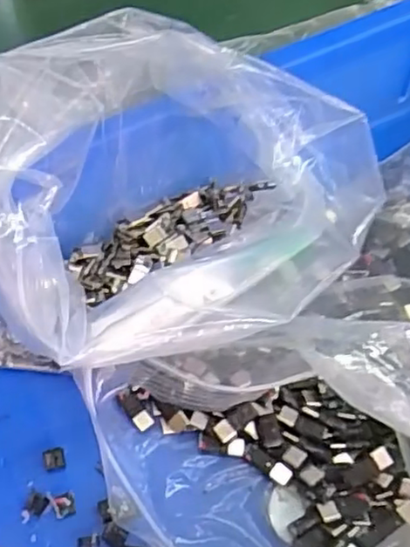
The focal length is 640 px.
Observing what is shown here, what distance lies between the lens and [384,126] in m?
0.408

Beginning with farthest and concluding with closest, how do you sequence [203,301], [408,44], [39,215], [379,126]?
[379,126] → [408,44] → [203,301] → [39,215]

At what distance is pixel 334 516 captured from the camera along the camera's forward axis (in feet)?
0.878

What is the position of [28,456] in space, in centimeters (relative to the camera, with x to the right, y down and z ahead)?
(-8.0, 8.2, 28.2)

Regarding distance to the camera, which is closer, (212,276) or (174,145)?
(212,276)

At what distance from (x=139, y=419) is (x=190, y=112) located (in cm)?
14.3

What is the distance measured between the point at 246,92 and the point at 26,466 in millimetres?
186

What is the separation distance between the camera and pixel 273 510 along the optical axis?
0.275 meters

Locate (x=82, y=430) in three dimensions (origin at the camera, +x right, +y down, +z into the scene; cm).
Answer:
(-5.6, 7.1, 29.0)

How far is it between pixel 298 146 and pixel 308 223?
32 millimetres

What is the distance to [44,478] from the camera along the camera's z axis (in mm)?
277

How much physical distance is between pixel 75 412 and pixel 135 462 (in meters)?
0.037

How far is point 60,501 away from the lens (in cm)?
26.7

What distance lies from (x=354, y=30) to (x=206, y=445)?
0.220 meters

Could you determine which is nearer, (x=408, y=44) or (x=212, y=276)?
(x=212, y=276)

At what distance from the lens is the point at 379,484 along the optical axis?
0.913ft

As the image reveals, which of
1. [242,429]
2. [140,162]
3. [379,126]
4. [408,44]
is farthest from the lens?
[379,126]

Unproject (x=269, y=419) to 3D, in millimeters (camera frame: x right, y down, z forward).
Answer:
(27, 63, 285)

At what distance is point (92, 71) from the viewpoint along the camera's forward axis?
24.9 centimetres

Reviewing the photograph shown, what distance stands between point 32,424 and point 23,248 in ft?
0.354

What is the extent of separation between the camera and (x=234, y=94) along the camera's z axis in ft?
0.883

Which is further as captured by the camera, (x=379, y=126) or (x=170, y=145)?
(x=379, y=126)

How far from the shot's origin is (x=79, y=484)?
0.276 m
